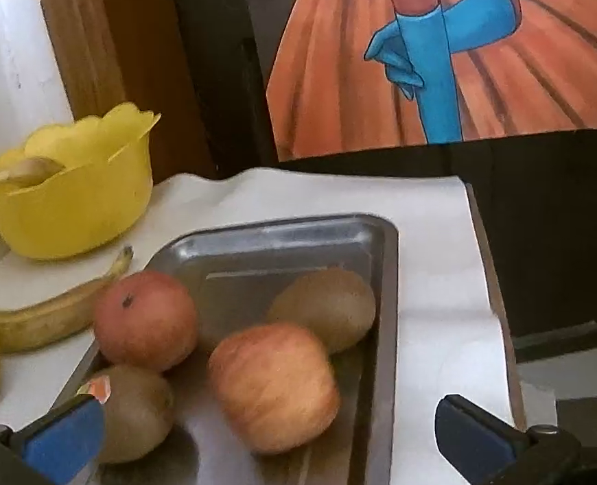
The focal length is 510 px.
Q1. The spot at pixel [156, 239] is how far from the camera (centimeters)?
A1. 47.7 cm.

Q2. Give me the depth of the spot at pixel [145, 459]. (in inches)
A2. 10.1 in.

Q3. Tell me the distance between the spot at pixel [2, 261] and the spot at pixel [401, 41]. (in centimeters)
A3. 62.7 cm.

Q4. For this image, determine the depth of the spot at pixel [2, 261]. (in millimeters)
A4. 501 mm.

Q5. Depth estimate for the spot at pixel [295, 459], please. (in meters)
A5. 0.246 m.

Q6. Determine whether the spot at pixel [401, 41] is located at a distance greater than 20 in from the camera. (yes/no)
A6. Yes.

